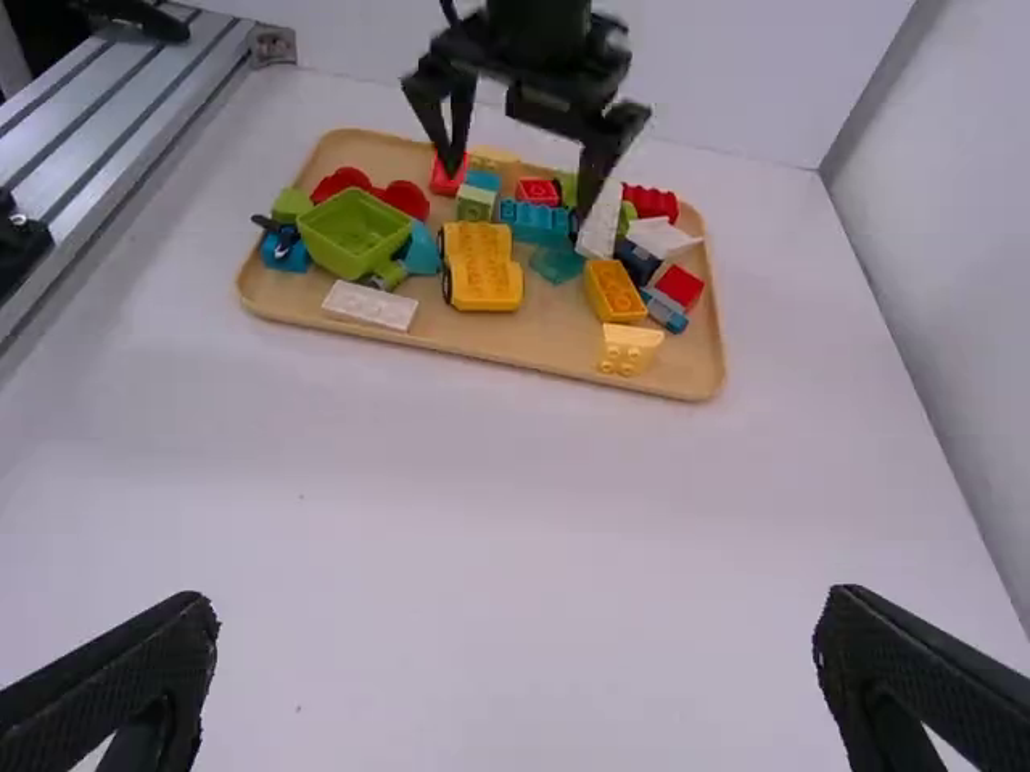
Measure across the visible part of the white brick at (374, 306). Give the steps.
True span: about 6.5 cm
Opposite edges: (327, 294), (413, 317)
Apparent span = sqrt((413 - 327)^2 + (317 - 294)^2) = 89 px
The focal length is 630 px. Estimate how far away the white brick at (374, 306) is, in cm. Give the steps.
Distance = focal length * true span / apparent span = 630 * 6.5 / 89 = 46.0 cm
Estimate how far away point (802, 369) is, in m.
0.53
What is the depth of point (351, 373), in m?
0.44
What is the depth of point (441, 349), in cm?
46.4
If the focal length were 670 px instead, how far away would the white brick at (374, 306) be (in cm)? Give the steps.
Distance = focal length * true span / apparent span = 670 * 6.5 / 89 = 48.9 cm
